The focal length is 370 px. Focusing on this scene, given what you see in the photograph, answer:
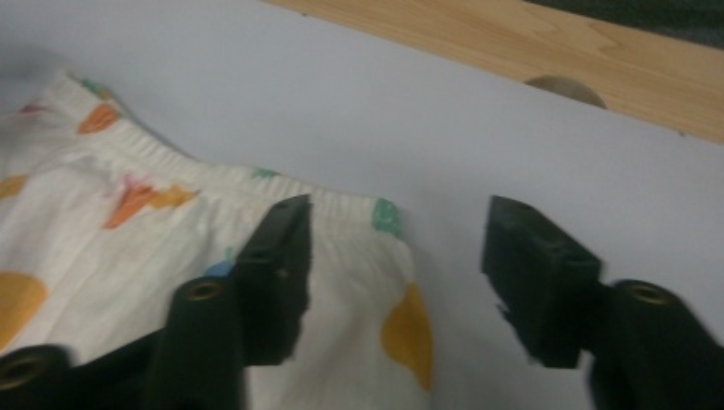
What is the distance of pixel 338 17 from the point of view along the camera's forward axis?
0.811 feet

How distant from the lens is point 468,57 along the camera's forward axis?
224mm

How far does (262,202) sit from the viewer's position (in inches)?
5.53

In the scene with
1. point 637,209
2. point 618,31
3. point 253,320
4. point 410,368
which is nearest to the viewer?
point 253,320

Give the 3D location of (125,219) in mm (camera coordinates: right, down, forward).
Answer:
(-85, 5, 133)

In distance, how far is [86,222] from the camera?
13.4cm

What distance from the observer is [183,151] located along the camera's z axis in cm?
16.8

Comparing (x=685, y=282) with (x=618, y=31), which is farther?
(x=618, y=31)

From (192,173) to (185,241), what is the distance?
41 millimetres

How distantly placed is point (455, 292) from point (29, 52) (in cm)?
25.6

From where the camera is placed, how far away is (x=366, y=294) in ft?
0.374

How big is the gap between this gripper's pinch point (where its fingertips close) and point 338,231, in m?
0.031

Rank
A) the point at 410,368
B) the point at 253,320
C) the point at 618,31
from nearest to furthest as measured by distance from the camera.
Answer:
the point at 253,320, the point at 410,368, the point at 618,31

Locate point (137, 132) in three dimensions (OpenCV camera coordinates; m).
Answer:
(-0.102, -0.033, 0.168)

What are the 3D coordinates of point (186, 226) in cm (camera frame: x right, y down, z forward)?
(-6.1, 0.8, 12.9)

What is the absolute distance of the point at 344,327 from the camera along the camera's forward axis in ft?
0.338

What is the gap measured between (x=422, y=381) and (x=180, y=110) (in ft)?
0.529

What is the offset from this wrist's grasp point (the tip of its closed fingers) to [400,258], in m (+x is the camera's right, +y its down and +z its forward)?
(0.006, 0.014, 0.025)

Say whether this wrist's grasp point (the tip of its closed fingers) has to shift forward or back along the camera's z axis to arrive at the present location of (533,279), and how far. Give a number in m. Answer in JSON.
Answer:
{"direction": "back", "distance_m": 0.038}

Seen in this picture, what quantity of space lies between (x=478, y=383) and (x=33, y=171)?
0.637 feet

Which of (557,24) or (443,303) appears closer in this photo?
(443,303)

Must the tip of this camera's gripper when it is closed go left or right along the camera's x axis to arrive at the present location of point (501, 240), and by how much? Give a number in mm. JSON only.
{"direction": "right", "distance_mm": 25}

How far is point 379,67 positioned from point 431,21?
0.257 feet

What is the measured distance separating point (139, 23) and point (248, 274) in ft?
0.707

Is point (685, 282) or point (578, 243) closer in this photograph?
point (578, 243)

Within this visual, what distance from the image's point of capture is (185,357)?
51mm

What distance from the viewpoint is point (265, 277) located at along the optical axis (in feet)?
0.227
